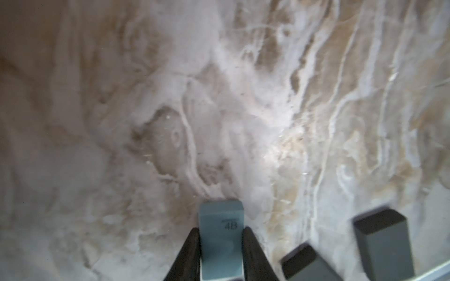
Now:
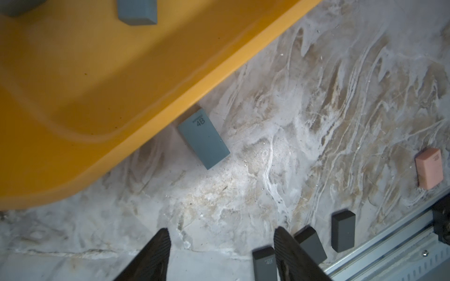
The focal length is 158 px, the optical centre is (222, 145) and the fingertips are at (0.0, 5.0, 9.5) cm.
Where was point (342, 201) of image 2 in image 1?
[373, 195]
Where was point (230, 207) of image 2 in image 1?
[149, 230]
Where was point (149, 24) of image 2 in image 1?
out of view
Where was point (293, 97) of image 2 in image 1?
[197, 7]
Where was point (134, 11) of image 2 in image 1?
out of view
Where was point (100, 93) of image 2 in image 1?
out of view
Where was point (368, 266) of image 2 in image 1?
out of view
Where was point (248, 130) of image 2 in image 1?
[129, 99]
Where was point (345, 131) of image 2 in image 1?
[348, 46]
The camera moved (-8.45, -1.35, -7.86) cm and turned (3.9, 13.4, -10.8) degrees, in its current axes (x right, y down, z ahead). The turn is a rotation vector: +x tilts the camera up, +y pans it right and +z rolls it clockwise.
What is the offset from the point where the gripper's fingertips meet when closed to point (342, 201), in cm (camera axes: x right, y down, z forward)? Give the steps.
Same point in image 1: (373, 195)
Lens distortion: small
Corrected for the turn = (373, 195) rotated by (-3.9, -13.4, 10.8) degrees = (307, 219)
Disparity in x = 307 - 342 = -35 px
Pixels from centre = 307 - 222 = 85 px
Depth = (focal length × move right - pixels from centre × move ahead) / disparity = (158 × (-8.45) - 85 × (-7.86)) / (-35) = (-1335.1 - (-668.1)) / (-35) = -667 / (-35) = 19.1 cm
Right of the camera ≈ 14.5 cm
Down from the camera ≈ 6.3 cm
Offset = (right, down, depth) - fingertips = (14.5, 6.3, 19.1) - (0.0, 5.0, 9.5) = (14.5, 1.3, 9.6) cm
If I closed now, would that point be between the fingertips? no
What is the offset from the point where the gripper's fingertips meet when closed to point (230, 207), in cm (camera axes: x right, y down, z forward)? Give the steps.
Same point in image 1: (149, 230)
Lens distortion: small
Corrected for the turn = (149, 230) rotated by (-3.9, -13.4, 10.8) degrees = (73, 238)
Disparity in x = 73 - 230 = -157 px
Pixels from centre = 73 - 222 = -149 px
Depth = (focal length × move right - pixels from centre × move ahead) / disparity = (158 × (-8.45) - (-149) × (-7.86)) / (-157) = (-1335.1 - 1171.14) / (-157) = -2506.24 / (-157) = 16.0 cm
Right of the camera ≈ 0.8 cm
Down from the camera ≈ 5.8 cm
Offset = (right, down, depth) - fingertips = (0.8, 5.8, 16.0) - (0.0, 5.0, 9.5) = (0.8, 0.8, 6.5) cm
If I closed now, would that point be between the fingertips? no
